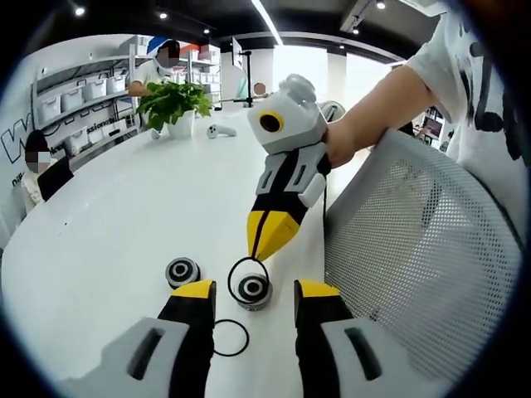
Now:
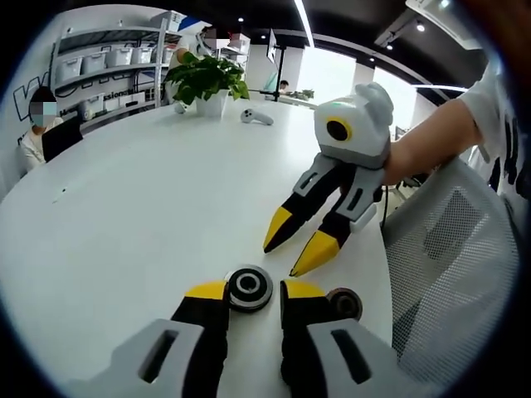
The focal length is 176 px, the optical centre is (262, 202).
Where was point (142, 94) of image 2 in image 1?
[123, 121]
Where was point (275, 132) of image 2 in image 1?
[241, 141]
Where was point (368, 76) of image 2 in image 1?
[342, 64]
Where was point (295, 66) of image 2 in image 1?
[268, 67]
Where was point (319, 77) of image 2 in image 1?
hidden
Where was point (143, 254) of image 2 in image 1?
[125, 259]
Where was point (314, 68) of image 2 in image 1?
[287, 65]
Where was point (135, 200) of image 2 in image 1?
[119, 223]
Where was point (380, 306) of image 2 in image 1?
hidden
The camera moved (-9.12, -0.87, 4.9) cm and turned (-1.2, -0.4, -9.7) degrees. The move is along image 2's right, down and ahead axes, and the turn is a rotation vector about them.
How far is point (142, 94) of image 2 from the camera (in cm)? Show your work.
Match in image 1: (123, 121)
Lens distortion: too large to triangulate
Depth ~ 165.1 cm
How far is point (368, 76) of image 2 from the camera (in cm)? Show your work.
Match in image 1: (342, 64)
Lens distortion: too large to triangulate
Depth ~ 333.9 cm
